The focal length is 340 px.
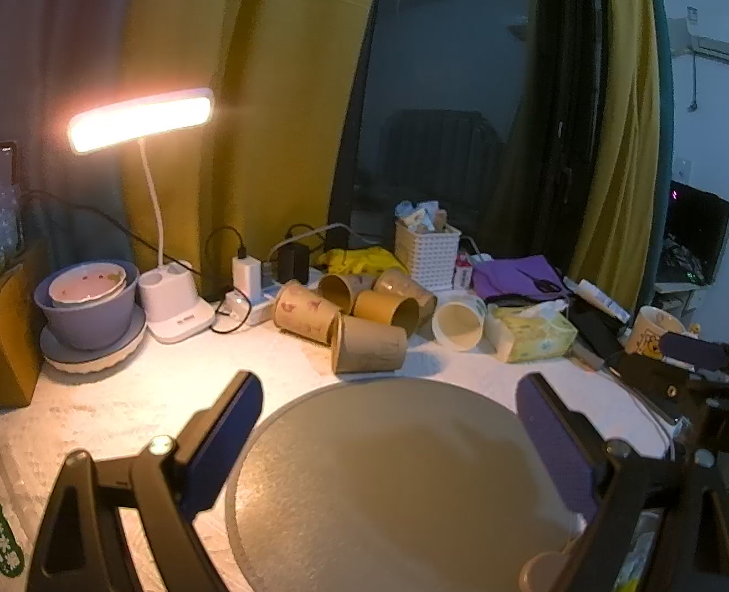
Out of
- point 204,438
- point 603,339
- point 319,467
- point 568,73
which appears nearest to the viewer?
point 204,438

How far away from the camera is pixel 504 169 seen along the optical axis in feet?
3.21

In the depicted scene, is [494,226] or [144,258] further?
[494,226]

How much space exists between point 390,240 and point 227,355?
1.491 ft

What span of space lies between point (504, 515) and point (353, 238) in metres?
0.55

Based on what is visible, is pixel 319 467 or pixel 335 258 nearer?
pixel 319 467

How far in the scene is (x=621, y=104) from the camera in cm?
74.4

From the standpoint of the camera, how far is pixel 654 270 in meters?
0.87

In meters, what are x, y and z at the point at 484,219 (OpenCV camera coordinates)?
(0.384, -0.248, 1.025)

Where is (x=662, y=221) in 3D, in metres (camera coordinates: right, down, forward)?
(1.038, -0.255, 0.825)

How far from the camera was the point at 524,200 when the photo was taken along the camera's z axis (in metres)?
1.11

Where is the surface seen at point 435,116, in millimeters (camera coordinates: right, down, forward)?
(168, -441, 735)

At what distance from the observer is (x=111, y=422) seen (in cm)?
26.6

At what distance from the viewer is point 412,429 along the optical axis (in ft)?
1.08

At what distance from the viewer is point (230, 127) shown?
0.42 meters

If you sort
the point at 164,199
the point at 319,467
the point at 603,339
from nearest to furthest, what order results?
the point at 319,467 → the point at 164,199 → the point at 603,339

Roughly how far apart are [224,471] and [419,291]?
17.60 inches

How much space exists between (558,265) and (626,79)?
749 millimetres

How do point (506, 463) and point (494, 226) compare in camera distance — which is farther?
point (494, 226)

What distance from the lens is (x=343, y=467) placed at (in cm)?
28.1

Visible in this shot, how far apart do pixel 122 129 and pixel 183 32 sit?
177 millimetres

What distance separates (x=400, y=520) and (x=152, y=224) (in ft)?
1.54

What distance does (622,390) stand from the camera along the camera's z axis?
1.223ft
